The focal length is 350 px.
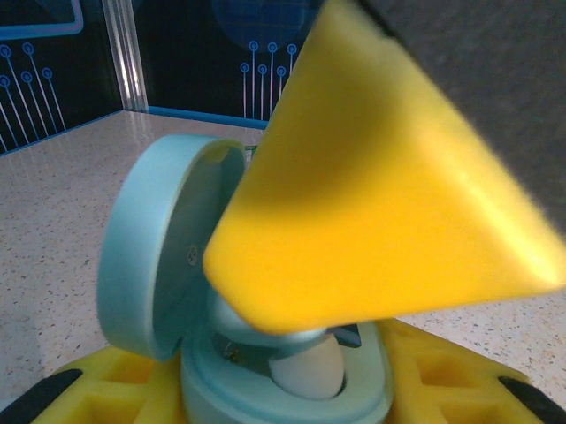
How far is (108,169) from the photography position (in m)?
0.460

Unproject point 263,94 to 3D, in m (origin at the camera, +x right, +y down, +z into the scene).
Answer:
(-0.037, -0.225, 0.663)

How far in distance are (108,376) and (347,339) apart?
0.043m

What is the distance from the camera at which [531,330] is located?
25.2 cm

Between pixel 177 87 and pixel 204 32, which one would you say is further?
pixel 177 87

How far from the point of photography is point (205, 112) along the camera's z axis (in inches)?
28.41

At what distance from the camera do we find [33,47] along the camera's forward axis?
536mm

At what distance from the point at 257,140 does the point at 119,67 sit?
0.360 metres

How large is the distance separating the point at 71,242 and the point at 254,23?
1.580 feet

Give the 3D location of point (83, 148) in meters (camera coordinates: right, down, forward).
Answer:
(-0.301, -0.095, 0.516)

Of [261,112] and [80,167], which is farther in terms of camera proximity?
[261,112]

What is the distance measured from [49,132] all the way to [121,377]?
0.665m

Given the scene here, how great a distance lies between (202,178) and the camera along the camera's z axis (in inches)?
2.88

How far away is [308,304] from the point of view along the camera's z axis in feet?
0.142

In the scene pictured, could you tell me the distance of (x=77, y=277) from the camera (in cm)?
28.4

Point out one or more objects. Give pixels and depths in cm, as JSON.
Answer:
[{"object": "pale blue charging case", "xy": [284, 401], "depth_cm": 5.0}]

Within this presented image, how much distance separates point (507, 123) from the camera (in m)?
0.030

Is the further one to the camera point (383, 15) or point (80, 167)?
point (80, 167)
